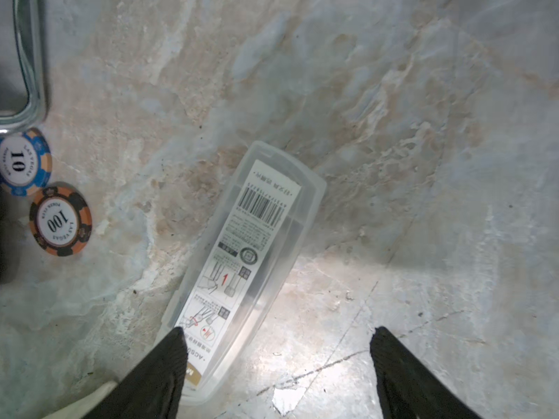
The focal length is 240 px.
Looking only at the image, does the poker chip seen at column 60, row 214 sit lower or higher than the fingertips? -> Higher
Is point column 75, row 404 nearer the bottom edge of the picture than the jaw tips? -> Yes
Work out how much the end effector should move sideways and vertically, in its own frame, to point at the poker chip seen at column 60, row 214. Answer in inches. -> 5.2 inches left / 0.8 inches up
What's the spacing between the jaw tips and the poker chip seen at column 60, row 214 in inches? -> About 5.8 inches
